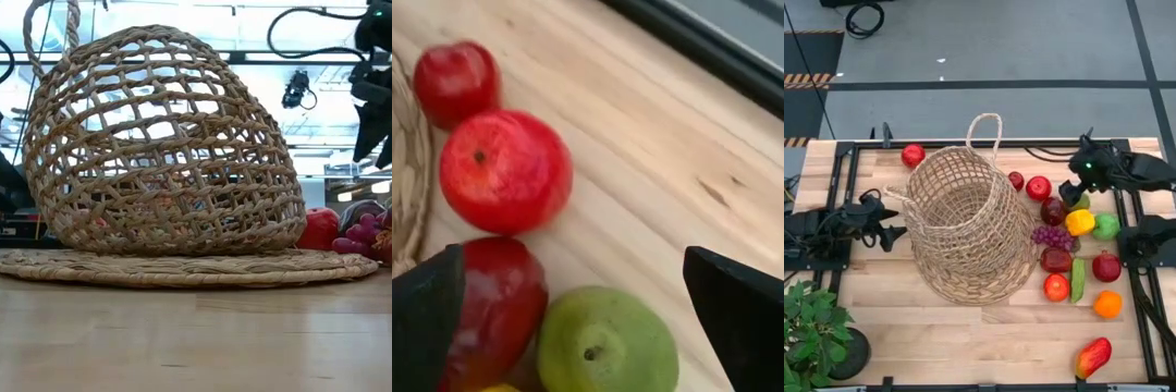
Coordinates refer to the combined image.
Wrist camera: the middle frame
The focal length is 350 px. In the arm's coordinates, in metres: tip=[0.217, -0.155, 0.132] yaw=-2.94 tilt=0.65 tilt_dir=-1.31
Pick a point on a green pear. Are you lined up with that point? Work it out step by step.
Green pear: at (606, 343)
Where the gripper would land if lowered vertically: (572, 282)
Gap right in the picture ≈ 0.014 m
Gap up in the picture ≈ -0.031 m
Picture right, in the arm's axes = (cos(yaw), sin(yaw)) = (cos(-2.94), sin(-2.94)) = (-0.980, -0.200)
Picture up, in the arm's axes = (-sin(yaw), cos(yaw)) = (0.200, -0.980)
Move = gap right * picture right + gap up * picture up = 0.014 * (-0.980, -0.200) + (-0.031) * (0.200, -0.980) = (-0.020, 0.028) m
New position = tip + move = (0.217, -0.155) + (-0.020, 0.028) = (0.197, -0.127) m
Length of the move = sqrt((-0.020)^2 + 0.028^2) = 0.034 m
Lined up (within 0.02 m)? 0.034 >= 0.02, so no
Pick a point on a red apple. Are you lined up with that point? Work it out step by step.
Red apple: at (504, 170)
Where the gripper would land if lowered vertically: (572, 282)
Gap right in the picture ≈ -0.037 m
Gap up in the picture ≈ 0.055 m
Picture right, in the arm's axes = (cos(yaw), sin(yaw)) = (cos(-2.94), sin(-2.94)) = (-0.980, -0.200)
Picture up, in the arm's axes = (-sin(yaw), cos(yaw)) = (0.200, -0.980)
Move = gap right * picture right + gap up * picture up = -0.037 * (-0.980, -0.200) + 0.055 * (0.200, -0.980) = (0.047, -0.046) m
New position = tip + move = (0.217, -0.155) + (0.047, -0.046) = (0.264, -0.201) m
Length of the move = sqrt(0.047^2 + (-0.046)^2) = 0.066 m
Lined up (within 0.02 m)? 0.066 >= 0.02, so no
